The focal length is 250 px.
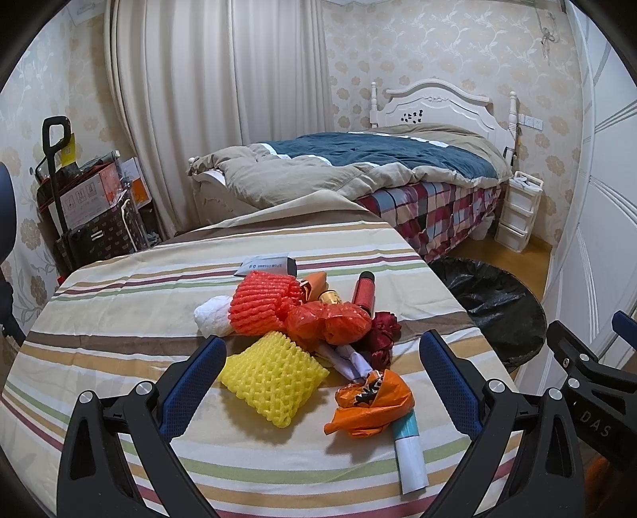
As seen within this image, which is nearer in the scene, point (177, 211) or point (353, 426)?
point (353, 426)

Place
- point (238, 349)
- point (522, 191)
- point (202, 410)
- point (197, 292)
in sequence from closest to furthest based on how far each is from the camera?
point (202, 410)
point (238, 349)
point (197, 292)
point (522, 191)

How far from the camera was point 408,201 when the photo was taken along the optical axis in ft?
2.287

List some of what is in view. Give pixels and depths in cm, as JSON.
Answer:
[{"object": "striped table", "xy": [120, 310], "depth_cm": 27.3}, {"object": "white tube", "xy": [411, 458], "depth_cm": 12.6}]

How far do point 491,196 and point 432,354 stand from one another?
1.657 meters

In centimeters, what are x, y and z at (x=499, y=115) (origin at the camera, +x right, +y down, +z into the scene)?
(147.8, -125.4, 129.9)

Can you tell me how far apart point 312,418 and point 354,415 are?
45mm

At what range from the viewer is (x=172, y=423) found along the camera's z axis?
0.058 meters

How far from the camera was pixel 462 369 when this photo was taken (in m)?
0.075

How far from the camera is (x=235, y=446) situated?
0.145 metres

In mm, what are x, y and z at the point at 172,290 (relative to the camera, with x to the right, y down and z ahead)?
(-213, 33, 309)

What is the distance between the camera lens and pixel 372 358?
0.646ft

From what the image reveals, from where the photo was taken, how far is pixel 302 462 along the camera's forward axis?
13.7 centimetres

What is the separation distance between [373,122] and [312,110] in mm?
705

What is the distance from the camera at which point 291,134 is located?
2096 millimetres

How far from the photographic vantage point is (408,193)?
0.698m

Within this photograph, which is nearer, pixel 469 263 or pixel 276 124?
pixel 469 263

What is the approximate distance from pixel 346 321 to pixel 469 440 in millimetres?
150
